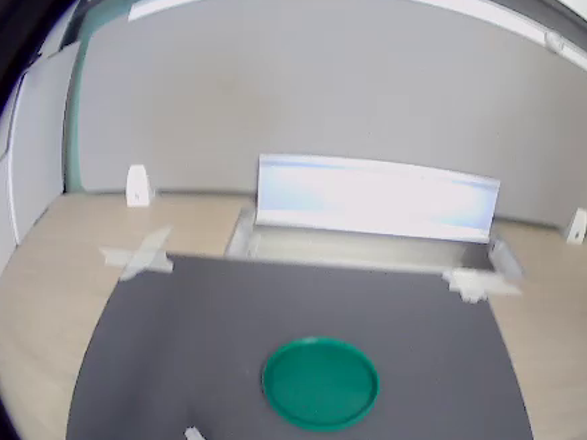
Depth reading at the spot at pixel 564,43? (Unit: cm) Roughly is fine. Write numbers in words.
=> Thirty-two centimetres
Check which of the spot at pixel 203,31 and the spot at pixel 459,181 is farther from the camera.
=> The spot at pixel 459,181
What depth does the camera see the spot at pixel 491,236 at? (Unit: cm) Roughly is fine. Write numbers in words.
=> Forty-eight centimetres
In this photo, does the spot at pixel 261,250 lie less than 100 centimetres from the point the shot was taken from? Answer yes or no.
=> Yes
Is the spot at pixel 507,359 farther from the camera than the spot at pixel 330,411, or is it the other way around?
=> The spot at pixel 507,359
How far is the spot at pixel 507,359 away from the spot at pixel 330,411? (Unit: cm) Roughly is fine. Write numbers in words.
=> Seventeen centimetres
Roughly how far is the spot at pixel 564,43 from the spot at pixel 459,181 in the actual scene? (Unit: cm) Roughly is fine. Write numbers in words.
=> Thirty-one centimetres
